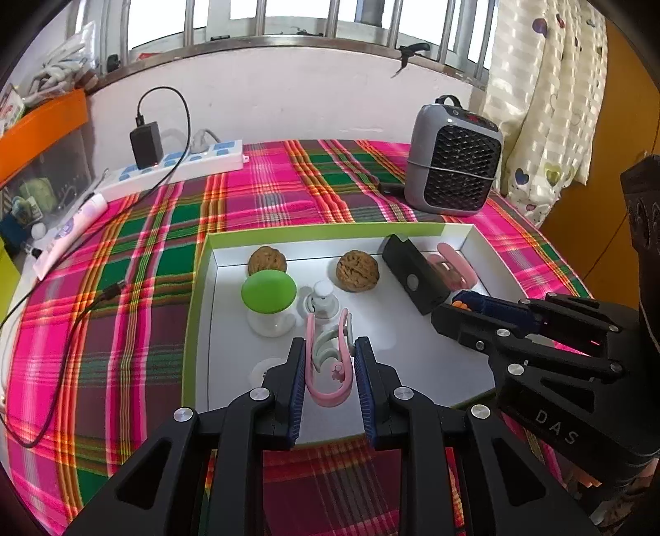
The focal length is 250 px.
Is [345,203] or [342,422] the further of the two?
[345,203]

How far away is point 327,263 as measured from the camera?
0.207m

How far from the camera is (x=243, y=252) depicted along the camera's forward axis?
0.188 metres

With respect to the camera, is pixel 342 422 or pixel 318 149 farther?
pixel 318 149

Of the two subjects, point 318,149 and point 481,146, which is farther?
point 318,149

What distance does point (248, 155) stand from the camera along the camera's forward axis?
0.366m

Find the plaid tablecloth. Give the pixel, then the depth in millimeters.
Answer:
(136, 248), 204 millimeters

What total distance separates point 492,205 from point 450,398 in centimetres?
34.4

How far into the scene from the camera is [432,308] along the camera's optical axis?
0.177 m

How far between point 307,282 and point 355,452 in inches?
4.91

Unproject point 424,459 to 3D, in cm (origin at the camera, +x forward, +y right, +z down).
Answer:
(4.9, 2.4, 4.5)

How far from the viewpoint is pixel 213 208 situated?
9.81 inches

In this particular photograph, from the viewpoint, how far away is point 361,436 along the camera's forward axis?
123 mm

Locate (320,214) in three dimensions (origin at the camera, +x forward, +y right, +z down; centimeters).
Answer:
(25.7, -1.0, -6.8)

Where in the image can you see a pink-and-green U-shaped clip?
(330,371)

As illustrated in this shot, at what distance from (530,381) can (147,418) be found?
197 mm

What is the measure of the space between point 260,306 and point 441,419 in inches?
4.29

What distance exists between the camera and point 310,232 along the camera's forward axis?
188mm

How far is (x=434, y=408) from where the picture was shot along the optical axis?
0.224 ft
